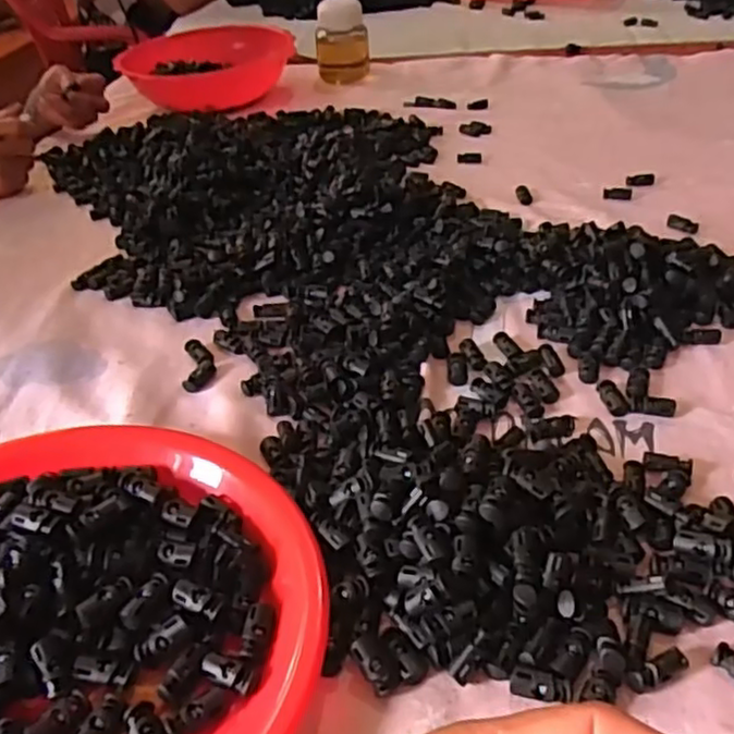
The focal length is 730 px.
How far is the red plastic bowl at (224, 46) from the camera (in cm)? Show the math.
Endpoints: (114, 60), (292, 56)
Physical size ≈ 25.1 cm
Size in pixels = √((292 − 114)² + (60 − 56)²) = 178 px
Depth = focal length × physical size ÷ size in pixels = 730 × 25.1 ÷ 178 = 102.9 cm
